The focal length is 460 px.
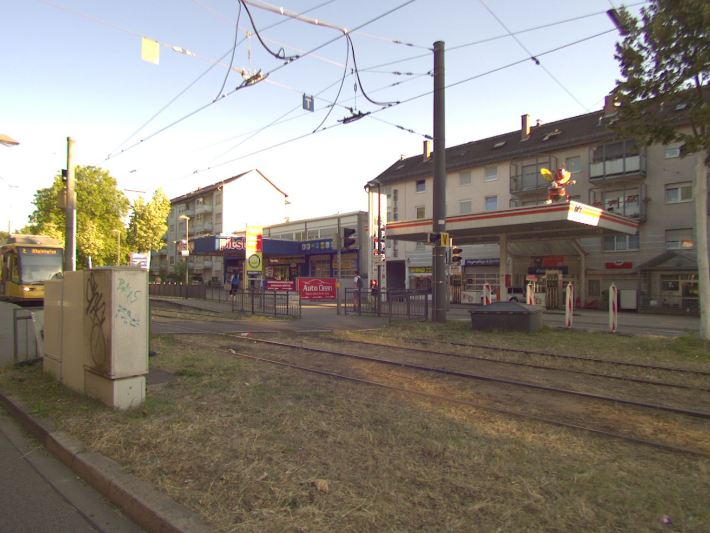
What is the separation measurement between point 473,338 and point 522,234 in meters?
20.6

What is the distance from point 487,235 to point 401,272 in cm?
2306

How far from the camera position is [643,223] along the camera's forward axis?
32.8 m

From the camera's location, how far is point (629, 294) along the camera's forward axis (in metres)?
30.9

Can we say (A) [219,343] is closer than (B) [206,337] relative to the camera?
Yes

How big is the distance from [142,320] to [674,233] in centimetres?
3570

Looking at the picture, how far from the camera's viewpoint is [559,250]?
35.9m

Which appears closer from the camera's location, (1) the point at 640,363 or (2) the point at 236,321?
(1) the point at 640,363

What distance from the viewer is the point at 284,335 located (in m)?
11.7

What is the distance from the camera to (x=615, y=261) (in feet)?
111

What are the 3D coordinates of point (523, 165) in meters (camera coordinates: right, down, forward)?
(13.60, -7.90, 38.69)

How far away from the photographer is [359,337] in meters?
11.5

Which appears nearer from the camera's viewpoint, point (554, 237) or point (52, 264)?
point (52, 264)

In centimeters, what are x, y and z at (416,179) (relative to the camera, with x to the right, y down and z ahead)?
(595, -829, 4616)

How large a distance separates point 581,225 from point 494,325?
17.6 m

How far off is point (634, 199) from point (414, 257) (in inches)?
759

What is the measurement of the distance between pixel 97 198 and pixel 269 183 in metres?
25.0

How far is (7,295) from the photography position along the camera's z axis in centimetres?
2061

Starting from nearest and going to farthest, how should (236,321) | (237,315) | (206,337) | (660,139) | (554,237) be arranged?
(660,139) → (206,337) → (236,321) → (237,315) → (554,237)

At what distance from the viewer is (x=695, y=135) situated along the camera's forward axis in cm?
869

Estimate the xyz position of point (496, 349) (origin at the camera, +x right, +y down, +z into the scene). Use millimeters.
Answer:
(2931, 1675, 9927)

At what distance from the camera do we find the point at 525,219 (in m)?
24.2

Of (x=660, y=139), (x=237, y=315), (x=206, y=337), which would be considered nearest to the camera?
(x=660, y=139)
